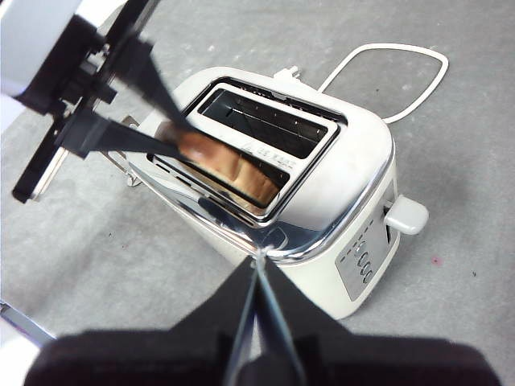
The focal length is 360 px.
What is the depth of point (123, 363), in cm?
5.2
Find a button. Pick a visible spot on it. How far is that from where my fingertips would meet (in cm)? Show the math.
Where the fingertips would meet: at (263, 261), depth ~ 13.4 cm
Button: at (407, 216), depth ~ 28.6 cm
Forward = object depth - fingertip depth = 28.6 - 13.4 = 15.2 cm
Right of the fingertips ~ 11.3 cm
Down from the fingertips ~ -0.6 cm
Distance = sqrt(forward**2 + right**2 + down**2) = sqrt(15.2**2 + 11.3**2 + (-0.6)**2) = 18.9 cm
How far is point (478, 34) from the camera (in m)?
0.55
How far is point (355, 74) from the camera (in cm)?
58.6
